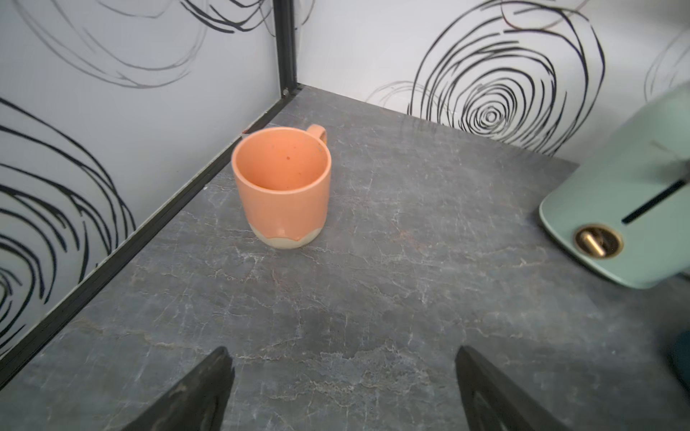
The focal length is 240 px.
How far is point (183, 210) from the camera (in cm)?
28.0
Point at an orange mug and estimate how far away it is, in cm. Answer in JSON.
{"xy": [281, 157], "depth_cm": 26.4}
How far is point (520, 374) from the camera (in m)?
0.217
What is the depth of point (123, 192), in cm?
27.8
